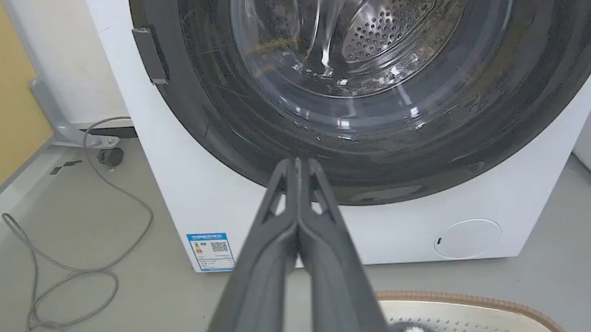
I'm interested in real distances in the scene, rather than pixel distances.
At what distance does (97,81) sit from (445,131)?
97.5 centimetres

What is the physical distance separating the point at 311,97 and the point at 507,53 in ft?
0.768

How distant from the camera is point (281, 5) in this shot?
0.392 meters

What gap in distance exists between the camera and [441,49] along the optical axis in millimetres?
417

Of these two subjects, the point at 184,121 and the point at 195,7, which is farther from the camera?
the point at 184,121

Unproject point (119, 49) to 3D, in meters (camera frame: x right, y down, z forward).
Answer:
(-0.200, -0.132, 0.393)

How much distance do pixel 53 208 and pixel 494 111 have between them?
1.013 meters

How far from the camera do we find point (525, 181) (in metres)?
0.510

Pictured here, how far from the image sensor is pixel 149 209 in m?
0.871

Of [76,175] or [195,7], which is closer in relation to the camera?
[195,7]

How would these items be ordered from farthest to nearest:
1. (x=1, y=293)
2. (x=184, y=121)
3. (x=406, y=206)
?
(x=1, y=293), (x=406, y=206), (x=184, y=121)

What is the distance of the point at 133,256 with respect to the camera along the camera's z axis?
762 millimetres

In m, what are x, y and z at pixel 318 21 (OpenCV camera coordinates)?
(0.027, -0.173, 0.409)

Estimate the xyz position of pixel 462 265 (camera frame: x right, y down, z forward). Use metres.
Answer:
(0.317, 0.191, 0.660)

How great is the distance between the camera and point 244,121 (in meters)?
0.429

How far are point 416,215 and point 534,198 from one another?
18.4 centimetres

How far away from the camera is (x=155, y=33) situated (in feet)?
1.160

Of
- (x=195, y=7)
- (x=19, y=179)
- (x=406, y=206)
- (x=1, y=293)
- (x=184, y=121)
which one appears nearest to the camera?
(x=195, y=7)

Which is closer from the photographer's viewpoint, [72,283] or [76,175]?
[72,283]

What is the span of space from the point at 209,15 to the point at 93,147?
2.863 feet

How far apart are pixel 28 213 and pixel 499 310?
106.0cm

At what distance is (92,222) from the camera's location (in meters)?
0.858

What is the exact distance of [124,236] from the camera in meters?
0.809
